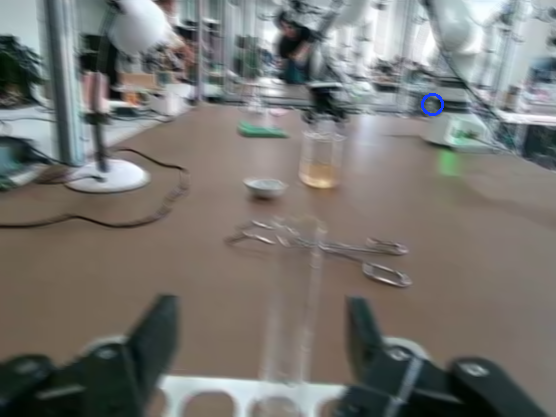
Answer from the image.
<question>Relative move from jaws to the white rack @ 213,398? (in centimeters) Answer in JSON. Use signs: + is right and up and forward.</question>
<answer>{"right_cm": -2.3, "up_cm": -4.4, "forward_cm": 0.5}</answer>
